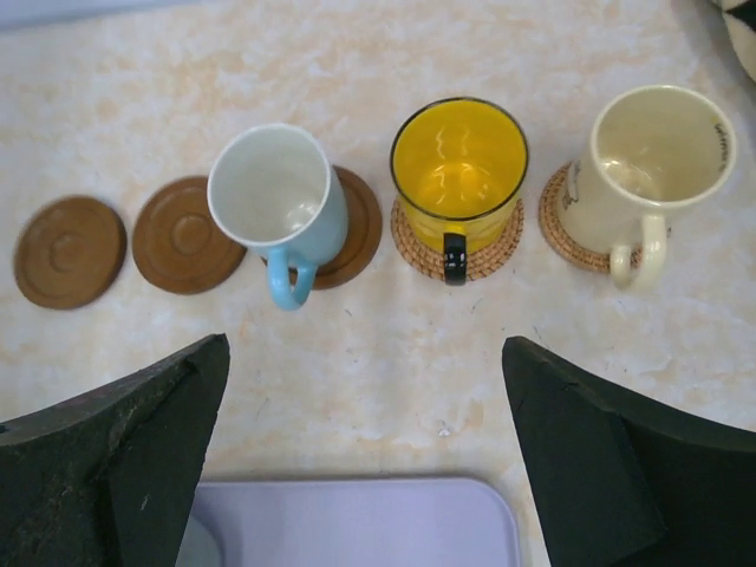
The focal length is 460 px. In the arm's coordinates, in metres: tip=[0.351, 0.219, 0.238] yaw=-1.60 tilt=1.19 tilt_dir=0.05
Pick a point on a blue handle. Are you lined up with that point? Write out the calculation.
Blue handle: pixel (287, 298)
Where the gripper would land if lowered vertically: (422, 399)
Gap right in the picture ≈ -0.074 m
Gap up in the picture ≈ 0.055 m
Picture right, in the arm's axes = (cos(yaw), sin(yaw)) = (cos(-1.60), sin(-1.60)) = (-0.029, -1.000)
Picture up, in the arm's axes = (-sin(yaw), cos(yaw)) = (1.000, -0.029)
Move = gap right · picture right + gap up · picture up = -0.074 · (-0.029, -1.000) + 0.055 · (1.000, -0.029) = (0.057, 0.072) m
New position = tip + move = (0.351, 0.219) + (0.057, 0.072) = (0.408, 0.291) m
Distance to move = √(0.057² + 0.072²) = 0.092 m
Lined up (within 0.02 m)? 0.092 ≥ 0.02, so no
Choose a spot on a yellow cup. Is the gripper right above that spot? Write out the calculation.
Yellow cup: pixel (461, 150)
Where the gripper would land if lowered vertically: (422, 399)
Gap right in the picture ≈ 0.039 m
Gap up in the picture ≈ 0.180 m
Picture right, in the arm's axes = (cos(yaw), sin(yaw)) = (cos(-1.60), sin(-1.60)) = (-0.029, -1.000)
Picture up, in the arm's axes = (-sin(yaw), cos(yaw)) = (1.000, -0.029)
Move = gap right · picture right + gap up · picture up = 0.039 · (-0.029, -1.000) + 0.180 · (1.000, -0.029) = (0.179, -0.044) m
New position = tip + move = (0.351, 0.219) + (0.179, -0.044) = (0.530, 0.175) m
Distance to move = √(0.179² + (-0.044)²) = 0.184 m
Lined up (within 0.02 m)? 0.184 ≥ 0.02, so no
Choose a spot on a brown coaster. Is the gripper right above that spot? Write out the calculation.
Brown coaster: pixel (72, 245)
Where the gripper would land if lowered vertically: (422, 399)
Gap right in the picture ≈ -0.319 m
Gap up in the picture ≈ 0.140 m
Picture right, in the arm's axes = (cos(yaw), sin(yaw)) = (cos(-1.60), sin(-1.60)) = (-0.029, -1.000)
Picture up, in the arm's axes = (-sin(yaw), cos(yaw)) = (1.000, -0.029)
Move = gap right · picture right + gap up · picture up = -0.319 · (-0.029, -1.000) + 0.140 · (1.000, -0.029) = (0.149, 0.315) m
New position = tip + move = (0.351, 0.219) + (0.149, 0.315) = (0.500, 0.534) m
Distance to move = √(0.149² + 0.315²) = 0.348 m
Lined up (within 0.02 m)? 0.348 ≥ 0.02, so no
